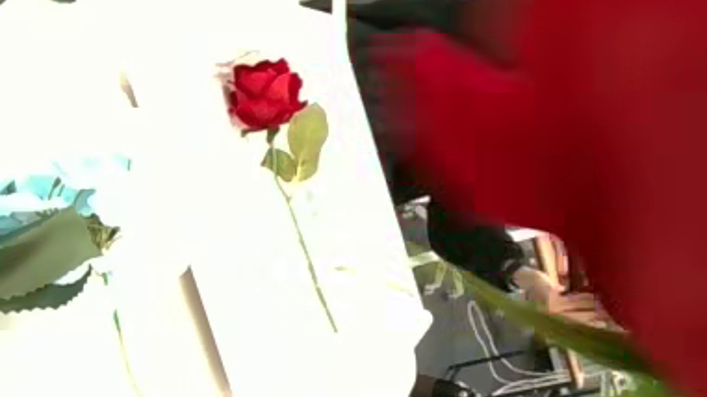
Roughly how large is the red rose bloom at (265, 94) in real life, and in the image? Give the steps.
Physical span ≈ 7.5 cm
Edges: (228, 100), (299, 90)
Span in the image = √((299 - 228)² + (100 - 90)²) = 72 px
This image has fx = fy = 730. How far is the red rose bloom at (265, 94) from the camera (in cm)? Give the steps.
Depth = focal length · physical span / span in the image = 730 · 7.5 / 72 = 76.0 cm
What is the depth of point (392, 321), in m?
0.866
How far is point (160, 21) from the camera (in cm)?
68.2
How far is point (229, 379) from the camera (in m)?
0.638
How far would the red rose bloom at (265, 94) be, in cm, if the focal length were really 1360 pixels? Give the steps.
Depth = focal length · physical span / span in the image = 1360 · 7.5 / 72 = 141.7 cm
